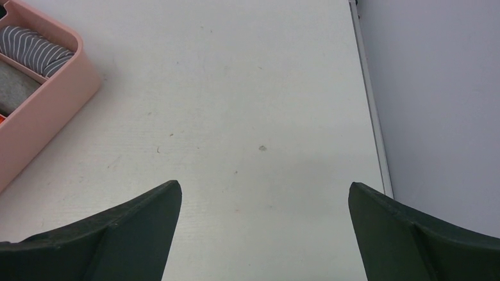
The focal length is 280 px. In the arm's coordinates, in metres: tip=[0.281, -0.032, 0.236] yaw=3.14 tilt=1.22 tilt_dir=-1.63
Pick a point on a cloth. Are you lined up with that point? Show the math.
Cloth: pixel (25, 46)
Going straight down, the gripper lands at: (241, 227)
Offset right in the image ≈ -0.278 m
Offset up in the image ≈ 0.209 m
Image right, in the arm's axes = (cos(yaw), sin(yaw)) = (cos(3.14), sin(3.14)) = (-1.000, 0.002)
Image up, in the arm's axes = (-sin(yaw), cos(yaw)) = (-0.002, -1.000)
Move = offset right × image right + offset up × image up = -0.278 × (-1.000, 0.002) + 0.209 × (-0.002, -1.000) = (0.278, -0.210) m
New position = tip + move = (0.281, -0.032) + (0.278, -0.210) = (0.559, -0.242) m
Length of the move = √(0.278² + (-0.210)²) = 0.348 m
Lined up (within 0.02 m)? 0.348 ≥ 0.02, so no
